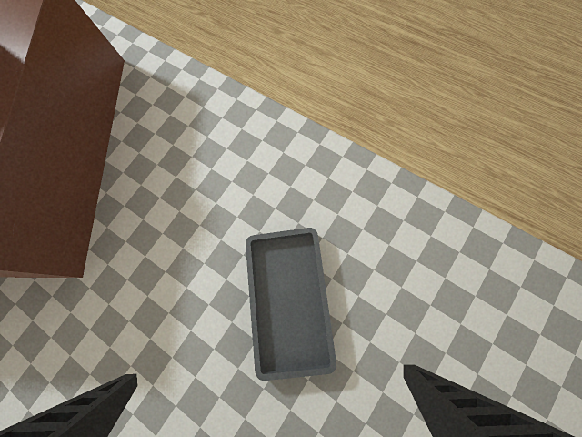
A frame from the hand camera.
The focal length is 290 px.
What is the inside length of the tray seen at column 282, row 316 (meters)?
0.085
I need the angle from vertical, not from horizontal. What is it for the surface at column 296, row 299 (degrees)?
90
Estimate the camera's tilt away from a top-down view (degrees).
16
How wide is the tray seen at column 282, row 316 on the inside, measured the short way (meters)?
0.043
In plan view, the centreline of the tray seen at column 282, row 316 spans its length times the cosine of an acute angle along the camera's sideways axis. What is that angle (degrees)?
83
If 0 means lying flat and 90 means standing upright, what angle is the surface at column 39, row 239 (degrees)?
90
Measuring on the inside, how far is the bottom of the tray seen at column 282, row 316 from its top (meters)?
0.008
